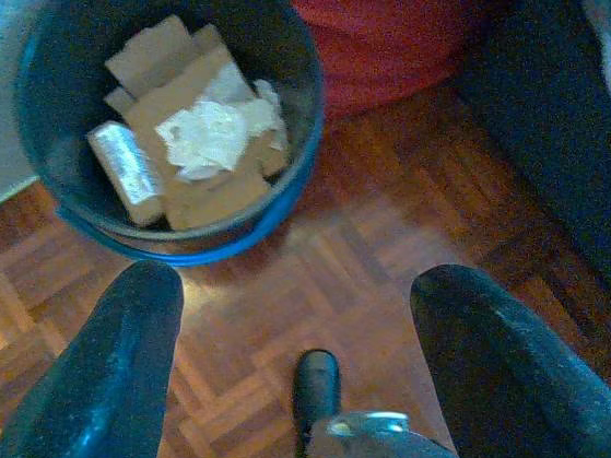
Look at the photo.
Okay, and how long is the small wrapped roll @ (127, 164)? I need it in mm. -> About 129 millimetres.
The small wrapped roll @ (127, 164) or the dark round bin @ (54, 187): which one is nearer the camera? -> The dark round bin.
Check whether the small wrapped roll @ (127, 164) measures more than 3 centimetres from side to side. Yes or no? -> Yes.
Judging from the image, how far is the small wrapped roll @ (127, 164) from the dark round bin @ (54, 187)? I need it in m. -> About 0.12 metres.
